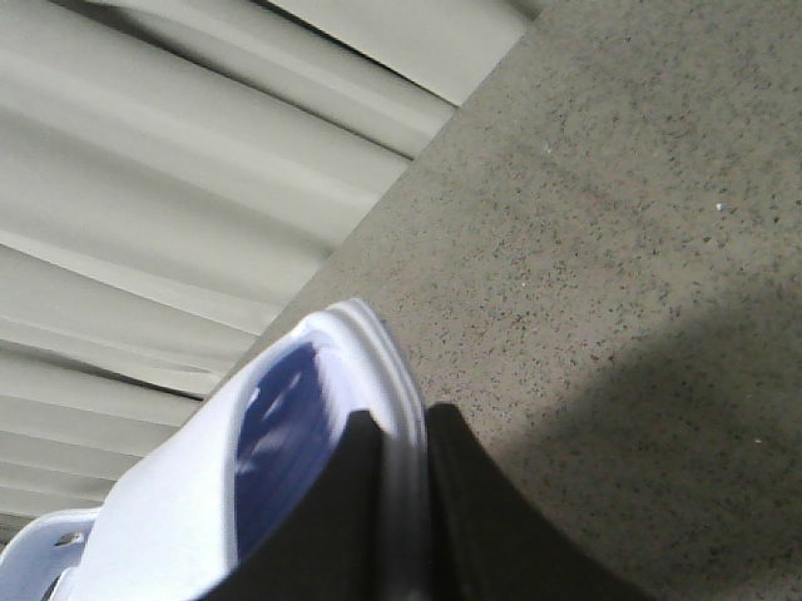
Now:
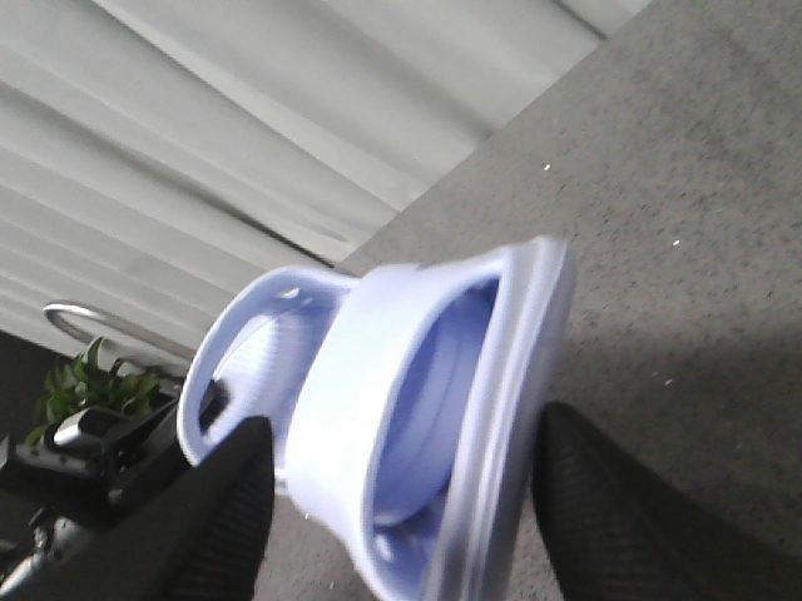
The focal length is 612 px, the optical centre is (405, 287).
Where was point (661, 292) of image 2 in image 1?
[496, 417]
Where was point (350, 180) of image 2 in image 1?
[199, 316]
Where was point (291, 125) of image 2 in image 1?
[123, 276]
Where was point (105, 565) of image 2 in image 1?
on the gripper
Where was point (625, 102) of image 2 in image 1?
[438, 222]
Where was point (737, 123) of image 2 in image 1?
[529, 245]
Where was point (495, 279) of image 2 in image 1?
moved
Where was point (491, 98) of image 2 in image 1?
[323, 221]
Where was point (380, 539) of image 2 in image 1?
out of view
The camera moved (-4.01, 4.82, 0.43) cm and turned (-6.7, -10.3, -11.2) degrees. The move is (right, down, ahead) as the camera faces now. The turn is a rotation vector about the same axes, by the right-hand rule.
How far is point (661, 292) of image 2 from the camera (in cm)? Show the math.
In image 1: (496, 417)
Lens distortion: small
Without the rotation = (496, 417) rotated by (6.7, 10.3, 11.2) degrees = (588, 374)
Parallax in y = 374 − 292 = 82 px
Pixels from centre = 374 − 287 = 87 px
Depth = (focal length × move down − pixels from centre × move ahead) ÷ parallax = (612 × 4.82 − 87 × 0.43) ÷ 82 = (2949.84 − 37.41) ÷ 82 = 2912.43 ÷ 82 = 35.5 cm
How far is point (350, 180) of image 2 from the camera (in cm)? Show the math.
In image 1: (199, 316)
Lens distortion: small
Without the rotation = (199, 316) rotated by (6.7, 10.3, 11.2) degrees = (320, 216)
Parallax in y = 216 − 180 = 36 px
Pixels from centre = 216 − 287 = -71 px
Depth = (focal length × move down − pixels from centre × move ahead) ÷ parallax = (612 × 4.82 − (-71) × 0.43) ÷ 36 = (2949.84 − (-30.53)) ÷ 36 = 2980.37 ÷ 36 = 82.8 cm
